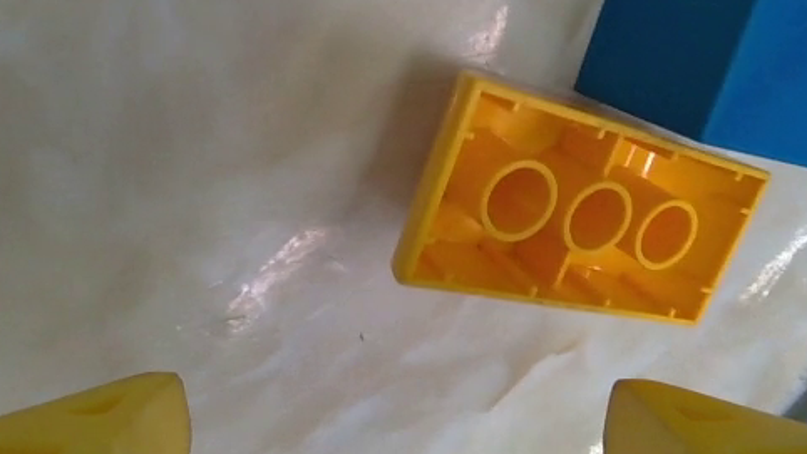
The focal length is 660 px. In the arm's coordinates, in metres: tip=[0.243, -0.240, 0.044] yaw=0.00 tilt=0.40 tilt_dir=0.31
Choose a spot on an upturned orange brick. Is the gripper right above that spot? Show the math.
Upturned orange brick: at (581, 213)
Spot straight below the gripper: (335, 306)
Offset right in the picture ≈ 0.039 m
Offset up in the picture ≈ 0.020 m
Picture right, in the arm's axes = (cos(yaw), sin(yaw)) = (cos(0.00), sin(0.00)) = (1.000, 0.000)
Picture up, in the arm's axes = (-sin(yaw), cos(yaw)) = (0.000, 1.000)
Move = offset right * picture right + offset up * picture up = 0.039 * (1.000, 0.000) + 0.020 * (0.000, 1.000) = (0.039, 0.020) m
New position = tip + move = (0.243, -0.240) + (0.039, 0.020) = (0.282, -0.220) m
Length of the move = sqrt(0.039^2 + 0.020^2) = 0.044 m
Lined up (within 0.02 m)? 0.044 >= 0.02, so no
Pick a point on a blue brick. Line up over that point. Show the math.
Blue brick: at (755, 20)
Spot straight below the gripper: (335, 306)
Offset right in the picture ≈ 0.052 m
Offset up in the picture ≈ 0.053 m
Picture right, in the arm's axes = (cos(yaw), sin(yaw)) = (cos(0.00), sin(0.00)) = (1.000, 0.000)
Picture up, in the arm's axes = (-sin(yaw), cos(yaw)) = (0.000, 1.000)
Move = offset right * picture right + offset up * picture up = 0.052 * (1.000, 0.000) + 0.053 * (0.000, 1.000) = (0.052, 0.053) m
New position = tip + move = (0.243, -0.240) + (0.052, 0.053) = (0.295, -0.187) m
Length of the move = sqrt(0.052^2 + 0.053^2) = 0.074 m
Lined up before the move (within 0.02 m)? 0.074 >= 0.02, so no
